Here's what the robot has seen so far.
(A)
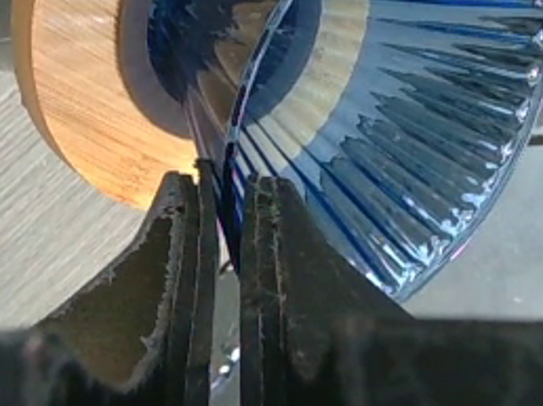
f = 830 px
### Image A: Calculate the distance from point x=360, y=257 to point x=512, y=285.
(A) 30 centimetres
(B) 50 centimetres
(B) 50 centimetres

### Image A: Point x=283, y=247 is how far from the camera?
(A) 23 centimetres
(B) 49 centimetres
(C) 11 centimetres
(C) 11 centimetres

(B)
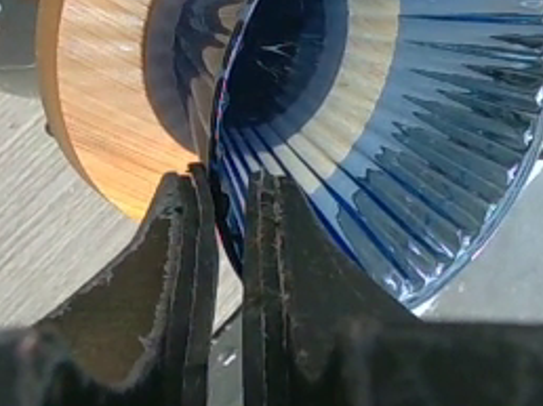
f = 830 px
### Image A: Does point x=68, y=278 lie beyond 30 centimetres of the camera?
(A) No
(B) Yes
(B) Yes

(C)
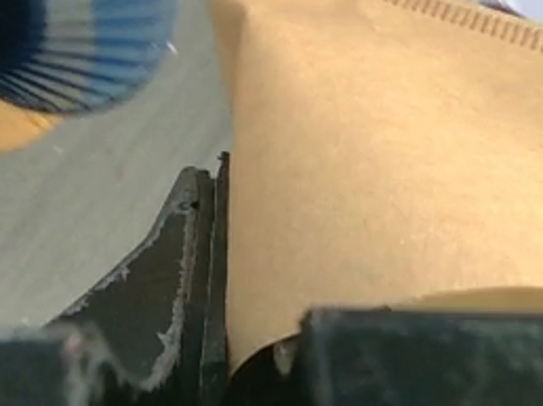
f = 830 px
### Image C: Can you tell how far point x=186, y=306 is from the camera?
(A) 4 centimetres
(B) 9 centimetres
(B) 9 centimetres

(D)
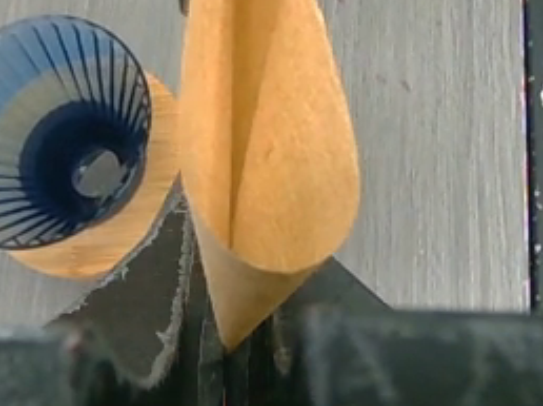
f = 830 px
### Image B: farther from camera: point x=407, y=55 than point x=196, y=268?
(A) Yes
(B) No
(A) Yes

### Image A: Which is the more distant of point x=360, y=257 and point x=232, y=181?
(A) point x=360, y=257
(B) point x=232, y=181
(A) point x=360, y=257

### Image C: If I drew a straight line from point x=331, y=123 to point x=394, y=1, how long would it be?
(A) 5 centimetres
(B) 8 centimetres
(A) 5 centimetres

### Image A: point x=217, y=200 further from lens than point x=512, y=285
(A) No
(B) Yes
(A) No

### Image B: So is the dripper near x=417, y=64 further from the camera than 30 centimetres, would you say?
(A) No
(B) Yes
(A) No

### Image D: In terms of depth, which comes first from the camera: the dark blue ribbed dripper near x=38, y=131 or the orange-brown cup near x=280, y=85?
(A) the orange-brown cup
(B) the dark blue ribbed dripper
(A) the orange-brown cup

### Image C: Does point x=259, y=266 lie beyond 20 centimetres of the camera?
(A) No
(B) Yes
(A) No

